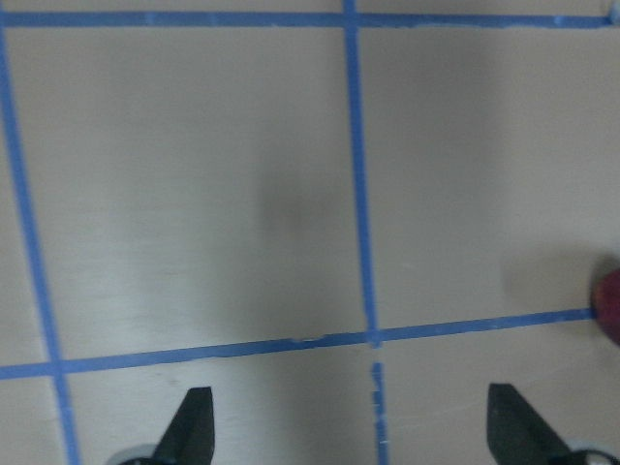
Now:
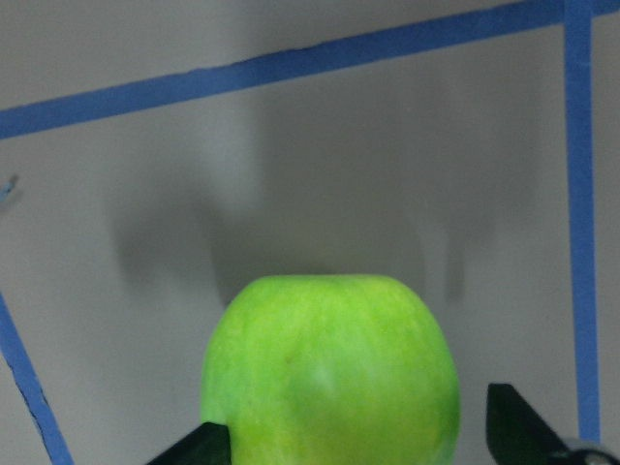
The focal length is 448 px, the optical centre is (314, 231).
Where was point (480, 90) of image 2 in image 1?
[65, 99]
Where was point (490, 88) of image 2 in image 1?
[71, 98]
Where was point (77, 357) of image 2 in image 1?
out of view
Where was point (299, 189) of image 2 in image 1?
out of view
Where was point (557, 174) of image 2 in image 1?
[110, 146]
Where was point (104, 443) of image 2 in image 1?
out of view
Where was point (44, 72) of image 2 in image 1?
out of view
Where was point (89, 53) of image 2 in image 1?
out of view
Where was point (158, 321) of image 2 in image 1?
out of view
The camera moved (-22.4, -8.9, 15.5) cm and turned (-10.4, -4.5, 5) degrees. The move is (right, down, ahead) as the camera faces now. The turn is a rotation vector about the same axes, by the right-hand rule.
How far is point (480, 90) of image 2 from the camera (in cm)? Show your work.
Match in image 1: (65, 99)
Lens distortion: small
Without the rotation = (65, 99) rotated by (10.4, 4.5, -5) degrees = (80, 35)
Disparity in x = 80 − 480 = -400 px
Pixels from centre = 80 − 314 = -234 px
Depth = (focal length × move right − pixels from centre × move ahead) / disparity = (448 × (-22.4) − (-234) × 15.5) / (-400) = (-10035.2 − (-3627)) / (-400) = -6408.2 / (-400) = 16.0 cm
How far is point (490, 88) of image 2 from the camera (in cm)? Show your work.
Match in image 1: (71, 98)
Lens distortion: small
Without the rotation = (71, 98) rotated by (10.4, 4.5, -5) degrees = (86, 33)
Disparity in x = 86 − 490 = -404 px
Pixels from centre = 86 − 314 = -228 px
Depth = (focal length × move right − pixels from centre × move ahead) / disparity = (448 × (-22.4) − (-228) × 15.5) / (-404) = (-10035.2 − (-3534)) / (-404) = -6501.2 / (-404) = 16.1 cm
